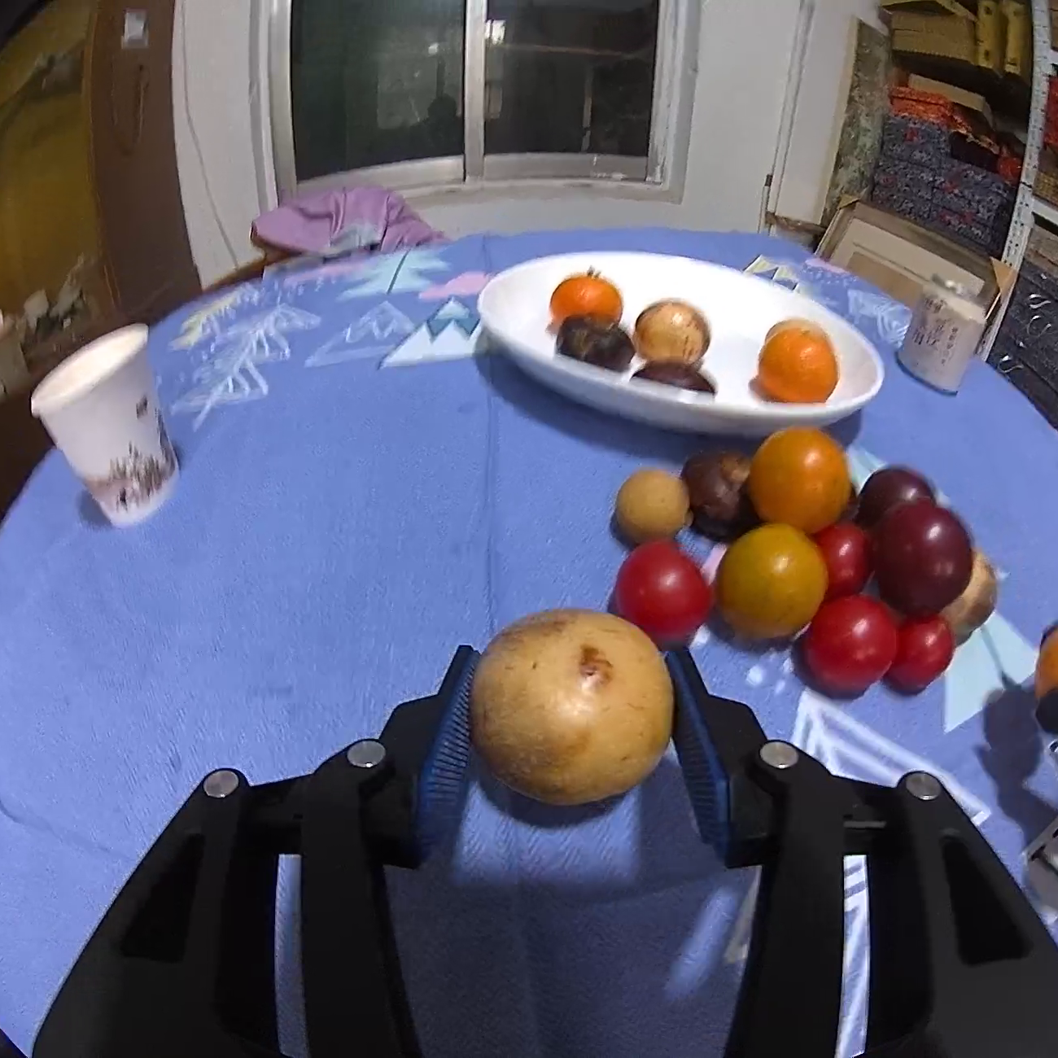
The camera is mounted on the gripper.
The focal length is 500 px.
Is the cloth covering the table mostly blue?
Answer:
Yes, it is mostly blue.
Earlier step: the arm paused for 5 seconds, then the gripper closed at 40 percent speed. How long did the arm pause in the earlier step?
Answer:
The arm paused for 5 seconds.
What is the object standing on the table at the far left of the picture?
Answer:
A paper cup
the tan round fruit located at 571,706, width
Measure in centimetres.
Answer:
approx. 4.2 centimeters
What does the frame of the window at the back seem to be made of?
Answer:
Metal
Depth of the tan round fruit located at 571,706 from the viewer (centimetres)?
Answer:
approx. 9.1 centimeters
